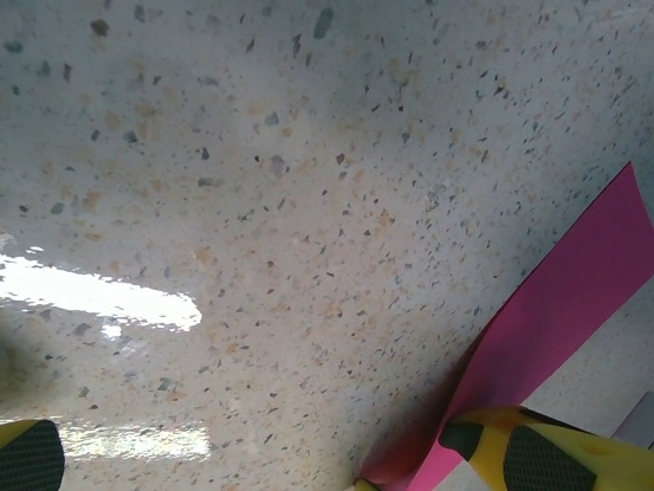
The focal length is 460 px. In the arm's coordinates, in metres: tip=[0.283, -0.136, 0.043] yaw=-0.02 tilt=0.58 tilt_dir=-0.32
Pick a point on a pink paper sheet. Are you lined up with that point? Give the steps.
Pink paper sheet: at (600, 263)
Where the gripper would land: (209, 340)
Error right in the image: about 0.204 m
Error up in the image: about -0.048 m, after correcting for the viewing angle (in raw pixels, the point is above the landing spot)
Image right, in the arm's axes = (cos(yaw), sin(yaw)) = (cos(-0.02), sin(-0.02)) = (1.000, -0.020)
Image up, in the arm's axes = (-sin(yaw), cos(yaw)) = (0.020, 1.000)
Move = error right * image right + error up * image up = 0.204 * (1.000, -0.020) + (-0.048) * (0.020, 1.000) = (0.203, -0.052) m
New position = tip + move = (0.283, -0.136) + (0.203, -0.052) = (0.486, -0.188) m
Distance to move = sqrt(0.203^2 + (-0.052)^2) = 0.210 m
Lined up (within 0.02 m)? 0.210 >= 0.02, so no
